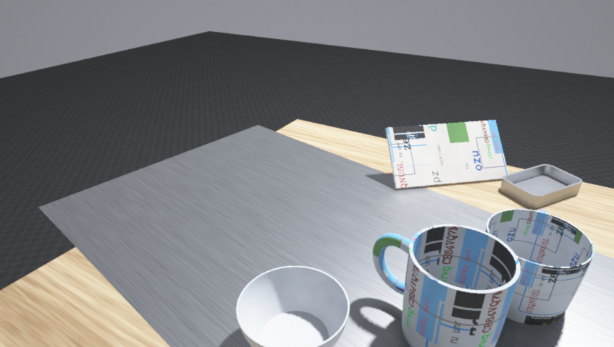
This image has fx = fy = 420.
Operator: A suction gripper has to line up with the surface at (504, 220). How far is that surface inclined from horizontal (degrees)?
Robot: Roughly 89°.
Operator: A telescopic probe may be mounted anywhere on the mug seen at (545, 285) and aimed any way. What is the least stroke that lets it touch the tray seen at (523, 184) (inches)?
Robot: Roughly 3.4in.
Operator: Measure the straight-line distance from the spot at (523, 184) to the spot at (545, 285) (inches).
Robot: Roughly 9.5in.
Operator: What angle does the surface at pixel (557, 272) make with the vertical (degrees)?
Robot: Roughly 1°.
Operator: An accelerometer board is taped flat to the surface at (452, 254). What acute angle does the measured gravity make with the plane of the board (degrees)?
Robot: Roughly 1°.
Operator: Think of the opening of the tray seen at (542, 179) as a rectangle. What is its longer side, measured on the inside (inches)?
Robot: Roughly 3.1in.
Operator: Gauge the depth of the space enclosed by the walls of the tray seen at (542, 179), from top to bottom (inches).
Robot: Roughly 0.5in.
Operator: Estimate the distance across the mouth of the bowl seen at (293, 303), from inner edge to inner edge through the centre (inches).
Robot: Roughly 3.1in.
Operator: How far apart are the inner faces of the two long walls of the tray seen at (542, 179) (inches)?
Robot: Roughly 1.9in.
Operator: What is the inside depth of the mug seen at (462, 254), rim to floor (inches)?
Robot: Roughly 2.7in.
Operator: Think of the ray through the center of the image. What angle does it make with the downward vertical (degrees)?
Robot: Roughly 61°.
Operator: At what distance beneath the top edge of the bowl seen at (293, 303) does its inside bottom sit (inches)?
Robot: Roughly 1.4in.
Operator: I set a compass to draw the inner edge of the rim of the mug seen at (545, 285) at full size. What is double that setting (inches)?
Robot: Roughly 2.9in.
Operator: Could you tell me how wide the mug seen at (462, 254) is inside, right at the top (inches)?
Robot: Roughly 2.7in.
